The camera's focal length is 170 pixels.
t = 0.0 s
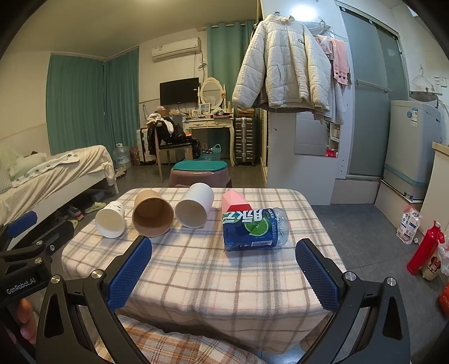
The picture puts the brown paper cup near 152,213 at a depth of 0.39 m.
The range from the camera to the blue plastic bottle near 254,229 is 0.27 m.
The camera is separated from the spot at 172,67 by 2.41 m.
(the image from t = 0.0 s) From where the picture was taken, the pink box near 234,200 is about 0.34 m away.
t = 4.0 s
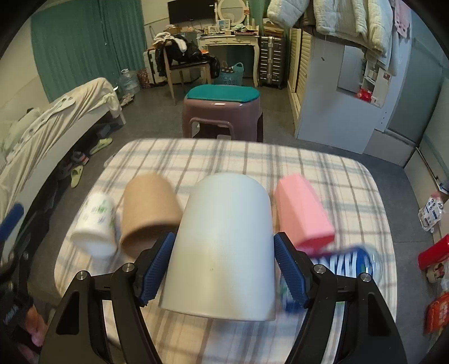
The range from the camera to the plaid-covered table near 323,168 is 0.29 m.
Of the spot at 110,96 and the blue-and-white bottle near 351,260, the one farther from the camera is the spot at 110,96.
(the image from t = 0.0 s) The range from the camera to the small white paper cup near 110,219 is 0.31 m.
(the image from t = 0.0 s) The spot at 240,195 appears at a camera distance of 0.37 m.
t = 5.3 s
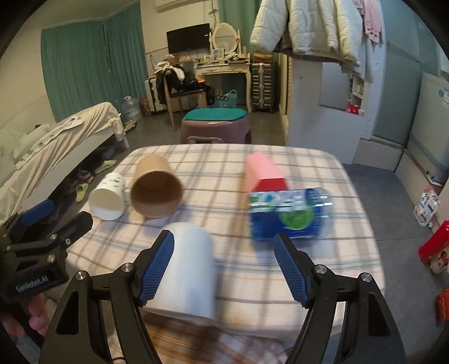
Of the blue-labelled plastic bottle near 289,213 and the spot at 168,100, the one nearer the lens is the blue-labelled plastic bottle near 289,213.
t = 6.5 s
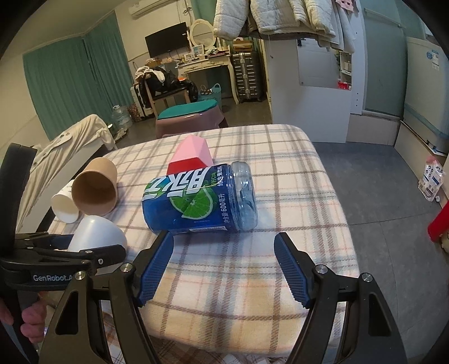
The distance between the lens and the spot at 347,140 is 1.10 m.
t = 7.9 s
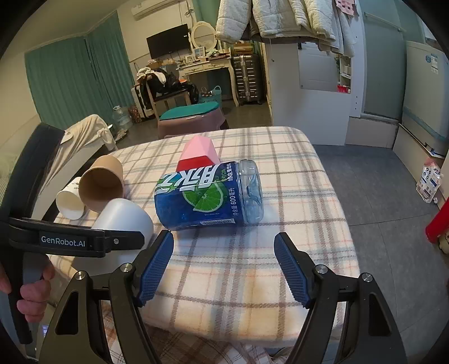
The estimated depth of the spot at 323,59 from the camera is 1.50 m.
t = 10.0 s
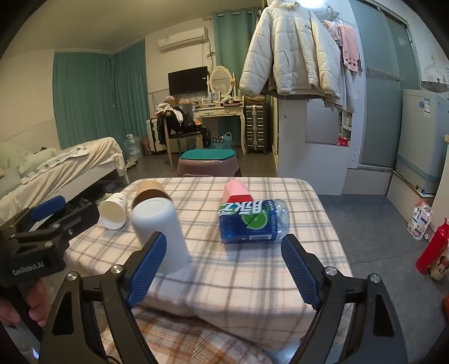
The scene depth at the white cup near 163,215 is 0.21 m.
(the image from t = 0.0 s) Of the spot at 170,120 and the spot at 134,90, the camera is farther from the spot at 134,90.
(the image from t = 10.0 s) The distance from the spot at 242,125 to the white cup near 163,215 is 2.28 m.
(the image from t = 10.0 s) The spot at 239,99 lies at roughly 2.34 m from the camera.
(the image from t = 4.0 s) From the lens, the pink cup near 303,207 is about 0.18 m away.
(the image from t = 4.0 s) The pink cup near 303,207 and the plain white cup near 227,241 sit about 0.12 m from each other.
